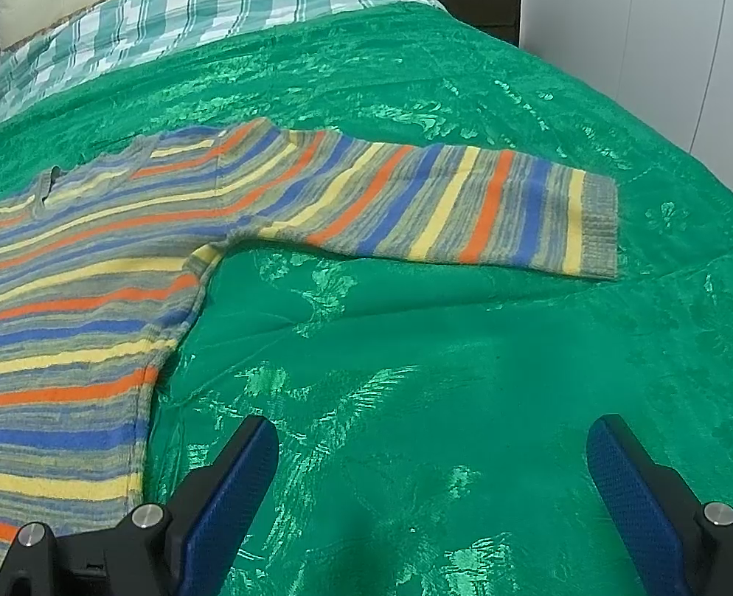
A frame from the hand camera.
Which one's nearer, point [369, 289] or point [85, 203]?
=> Point [369, 289]
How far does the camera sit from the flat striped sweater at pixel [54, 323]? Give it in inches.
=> 8.6 in
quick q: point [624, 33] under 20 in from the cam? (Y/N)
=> N
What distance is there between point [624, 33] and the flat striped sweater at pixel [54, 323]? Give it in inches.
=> 55.8 in
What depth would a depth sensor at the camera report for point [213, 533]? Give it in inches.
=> 2.9 in
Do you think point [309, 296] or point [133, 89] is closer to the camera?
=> Point [309, 296]
